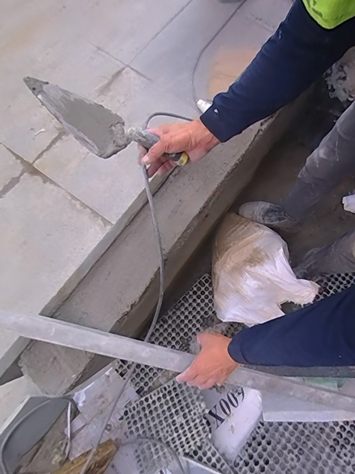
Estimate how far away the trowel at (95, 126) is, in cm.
54.2
